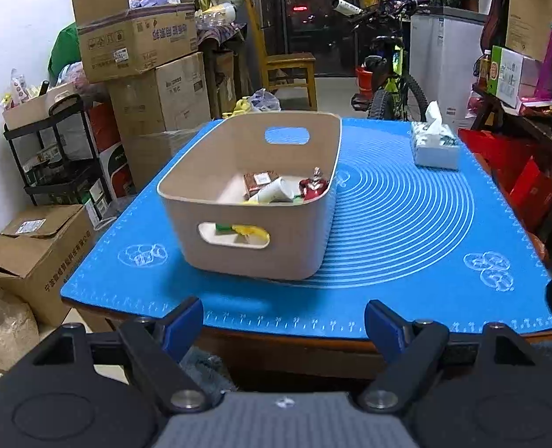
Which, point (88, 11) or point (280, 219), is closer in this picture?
point (280, 219)

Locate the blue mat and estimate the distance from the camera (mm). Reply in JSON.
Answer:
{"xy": [395, 246], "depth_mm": 431}

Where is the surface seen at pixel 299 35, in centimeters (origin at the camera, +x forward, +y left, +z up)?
(304.4, -22.9, 197.6)

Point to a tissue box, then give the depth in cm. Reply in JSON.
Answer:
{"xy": [435, 145], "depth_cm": 58.3}

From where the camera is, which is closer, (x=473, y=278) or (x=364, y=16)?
(x=473, y=278)

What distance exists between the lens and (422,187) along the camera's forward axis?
1.798 feet

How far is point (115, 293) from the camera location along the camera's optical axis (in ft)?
1.30

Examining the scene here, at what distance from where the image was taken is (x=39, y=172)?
1079 millimetres

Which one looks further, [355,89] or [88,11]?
[355,89]

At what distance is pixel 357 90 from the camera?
110.63 inches

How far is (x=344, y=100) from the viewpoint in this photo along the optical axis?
8.508 feet

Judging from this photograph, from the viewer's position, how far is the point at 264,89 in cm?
212.6

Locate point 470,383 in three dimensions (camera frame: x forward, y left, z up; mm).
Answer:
(55, -41, -34)

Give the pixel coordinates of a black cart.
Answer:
[52,149]

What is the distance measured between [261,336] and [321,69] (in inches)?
137.29

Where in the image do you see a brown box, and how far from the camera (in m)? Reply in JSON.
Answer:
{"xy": [259, 180], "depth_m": 0.527}

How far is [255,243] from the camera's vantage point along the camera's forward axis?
43.9cm

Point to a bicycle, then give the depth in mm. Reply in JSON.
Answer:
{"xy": [391, 79], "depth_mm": 1186}

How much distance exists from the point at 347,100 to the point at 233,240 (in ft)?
7.97

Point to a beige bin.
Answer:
[241, 198]

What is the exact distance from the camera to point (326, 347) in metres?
0.33

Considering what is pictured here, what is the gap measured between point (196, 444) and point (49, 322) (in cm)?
115.8

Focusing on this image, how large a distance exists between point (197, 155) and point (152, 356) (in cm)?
42.7
